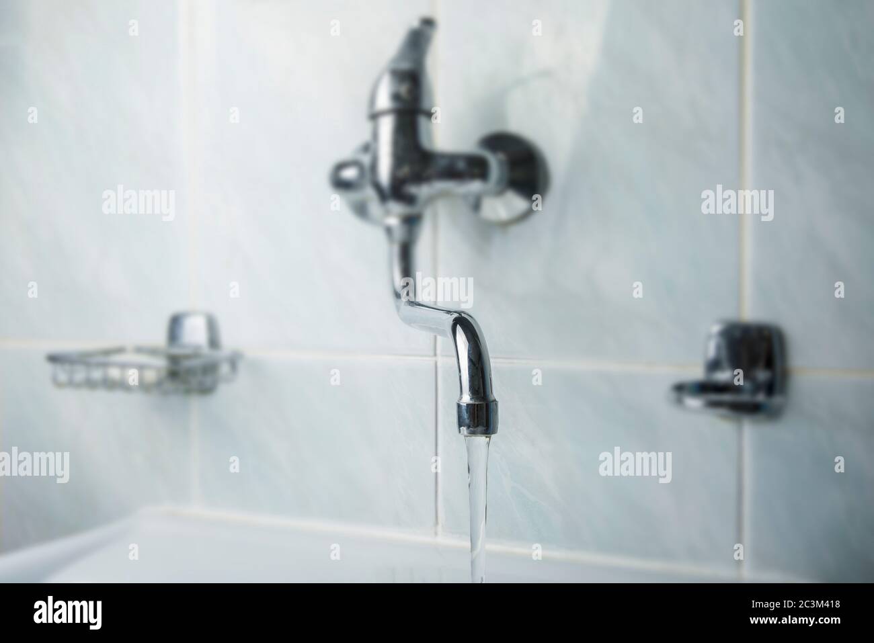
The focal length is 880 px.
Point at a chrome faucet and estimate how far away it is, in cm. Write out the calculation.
Location: (425, 179)
Endpoints: (407, 32), (481, 434)
Apparent size = √((481 − 407)² + (434 − 32)²) = 409 px
Real size ≈ 25.3 cm
Distance from the camera = focal length × real size ÷ apparent size = 880 × 25.3 ÷ 409 = 54.4 cm
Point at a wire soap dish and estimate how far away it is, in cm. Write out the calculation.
Location: (152, 361)
Endpoints: (52, 374), (239, 353)
Apparent size = √((239 − 52)² + (374 − 353)²) = 188 px
Real size ≈ 13.8 cm
Distance from the camera = focal length × real size ÷ apparent size = 880 × 13.8 ÷ 188 = 64.6 cm
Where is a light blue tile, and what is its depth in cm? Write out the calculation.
Location: (571, 462)
Endpoints: (440, 433), (736, 499)
Apparent size = √((736 − 440)² + (499 − 433)²) = 303 px
Real size ≈ 18.6 cm
Distance from the camera = focal length × real size ÷ apparent size = 880 × 18.6 ÷ 303 = 54.0 cm
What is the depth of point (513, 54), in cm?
56.9
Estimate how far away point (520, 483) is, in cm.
37.4
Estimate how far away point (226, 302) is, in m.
0.641
